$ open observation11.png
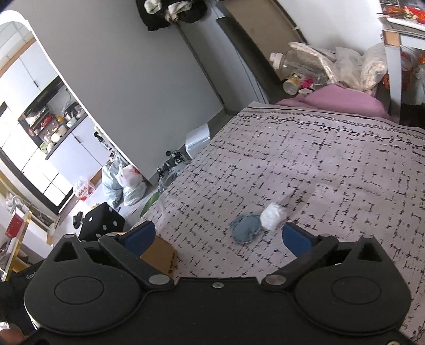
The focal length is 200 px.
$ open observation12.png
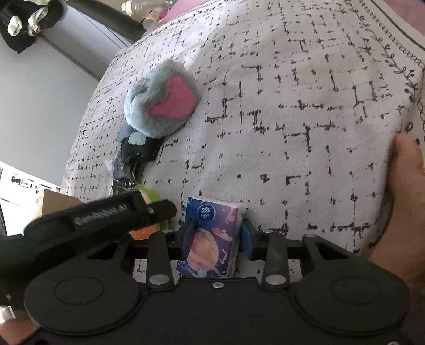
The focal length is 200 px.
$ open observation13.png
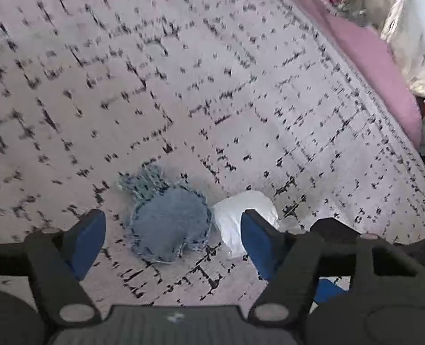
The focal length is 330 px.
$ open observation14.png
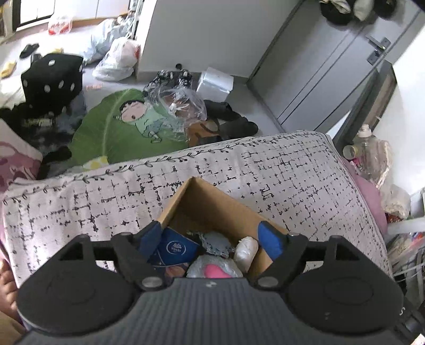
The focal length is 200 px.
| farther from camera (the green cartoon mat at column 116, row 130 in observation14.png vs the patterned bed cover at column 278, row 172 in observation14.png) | The green cartoon mat |
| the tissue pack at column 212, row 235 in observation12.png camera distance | 13.0 cm |
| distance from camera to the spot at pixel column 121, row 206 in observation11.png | 150.8 cm |
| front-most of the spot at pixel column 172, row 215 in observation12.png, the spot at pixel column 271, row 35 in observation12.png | The spot at pixel column 172, row 215 in observation12.png |
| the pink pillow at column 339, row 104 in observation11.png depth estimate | 45.5 cm |
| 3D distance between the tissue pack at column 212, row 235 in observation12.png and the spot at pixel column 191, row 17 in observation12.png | 46.7 cm |
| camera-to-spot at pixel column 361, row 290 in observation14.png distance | 4.4 cm |
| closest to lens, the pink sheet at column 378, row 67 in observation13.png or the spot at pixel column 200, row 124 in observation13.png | The spot at pixel column 200, row 124 in observation13.png |
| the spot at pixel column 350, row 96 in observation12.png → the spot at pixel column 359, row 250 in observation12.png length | 13.2 cm |
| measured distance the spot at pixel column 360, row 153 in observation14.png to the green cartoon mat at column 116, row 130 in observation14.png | 110.7 cm |
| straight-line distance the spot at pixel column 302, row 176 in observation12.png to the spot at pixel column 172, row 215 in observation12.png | 11.0 cm |
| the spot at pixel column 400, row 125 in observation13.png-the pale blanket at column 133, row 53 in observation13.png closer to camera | The pale blanket at column 133, row 53 in observation13.png |
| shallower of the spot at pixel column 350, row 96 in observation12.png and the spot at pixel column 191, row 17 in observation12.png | The spot at pixel column 350, row 96 in observation12.png |
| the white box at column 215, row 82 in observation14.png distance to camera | 110.2 cm |
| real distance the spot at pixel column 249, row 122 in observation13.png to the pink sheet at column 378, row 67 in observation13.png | 32.7 cm |
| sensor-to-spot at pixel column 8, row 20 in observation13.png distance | 21.5 cm |
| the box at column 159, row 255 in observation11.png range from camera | 35.1 cm |
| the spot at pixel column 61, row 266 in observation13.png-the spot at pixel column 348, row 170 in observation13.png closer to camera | The spot at pixel column 61, row 266 in observation13.png |
